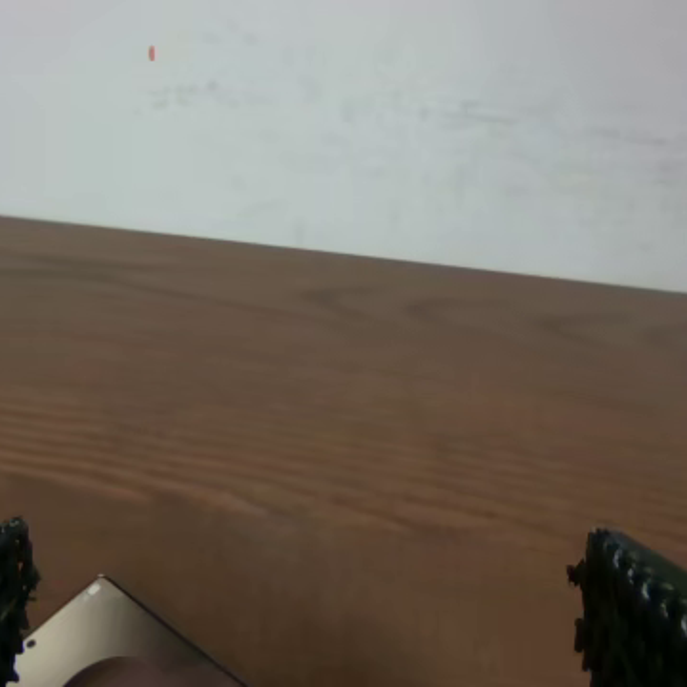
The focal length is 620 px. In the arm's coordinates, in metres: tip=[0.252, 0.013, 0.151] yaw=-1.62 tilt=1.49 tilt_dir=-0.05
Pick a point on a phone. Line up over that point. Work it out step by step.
Phone: pixel (115, 640)
Spot straight below the gripper: below the image
Error right in the image ≈ -0.066 m
Error up in the image ≈ 0.084 m
Image right, in the arm's axes = (cos(yaw), sin(yaw)) = (cos(-1.62), sin(-1.62)) = (-0.049, -0.999)
Image up, in the arm's axes = (-sin(yaw), cos(yaw)) = (0.999, -0.049)
Move = error right × image right + error up × image up = -0.066 × (-0.049, -0.999) + 0.084 × (0.999, -0.049) = (0.087, 0.062) m
Goal = tip + move = (0.252, 0.013) + (0.087, 0.062) = (0.339, 0.075) m
Length of the move = √(0.087² + 0.062²) = 0.107 m
Lined up already (within 0.02 m)? 0.107 ≥ 0.02, so no
